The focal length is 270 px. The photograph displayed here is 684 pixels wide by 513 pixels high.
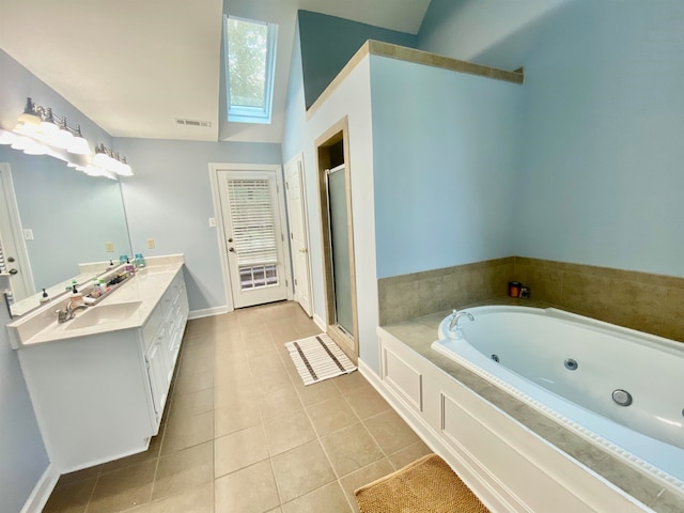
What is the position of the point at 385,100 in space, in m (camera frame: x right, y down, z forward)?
(0.28, -0.99, 1.72)

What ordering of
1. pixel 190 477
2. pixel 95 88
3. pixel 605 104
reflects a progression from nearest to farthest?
pixel 190 477 → pixel 605 104 → pixel 95 88

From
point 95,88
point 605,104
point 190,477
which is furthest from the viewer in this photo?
point 95,88

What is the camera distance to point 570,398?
1666 millimetres

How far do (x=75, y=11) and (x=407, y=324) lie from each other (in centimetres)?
269

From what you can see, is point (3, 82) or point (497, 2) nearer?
point (3, 82)

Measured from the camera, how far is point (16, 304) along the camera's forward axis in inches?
53.6

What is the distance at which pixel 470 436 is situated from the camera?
1.28 metres

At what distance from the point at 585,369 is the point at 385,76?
7.31 feet

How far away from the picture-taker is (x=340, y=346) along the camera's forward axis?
269cm

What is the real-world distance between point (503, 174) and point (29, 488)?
3.48 metres

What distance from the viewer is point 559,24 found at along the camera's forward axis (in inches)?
74.0

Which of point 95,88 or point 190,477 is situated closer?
point 190,477

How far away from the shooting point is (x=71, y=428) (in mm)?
1464

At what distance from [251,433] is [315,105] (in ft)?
8.75

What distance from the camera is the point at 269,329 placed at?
3223mm

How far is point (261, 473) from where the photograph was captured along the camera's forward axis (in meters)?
1.44

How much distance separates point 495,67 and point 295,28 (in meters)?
1.95

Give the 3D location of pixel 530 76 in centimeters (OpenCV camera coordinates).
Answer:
(149, -142, 213)

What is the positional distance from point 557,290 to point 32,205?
11.8ft

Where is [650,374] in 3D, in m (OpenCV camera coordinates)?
(1.66, 0.64, 1.45)

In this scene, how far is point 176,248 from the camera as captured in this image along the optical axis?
137 inches

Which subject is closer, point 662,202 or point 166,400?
point 662,202
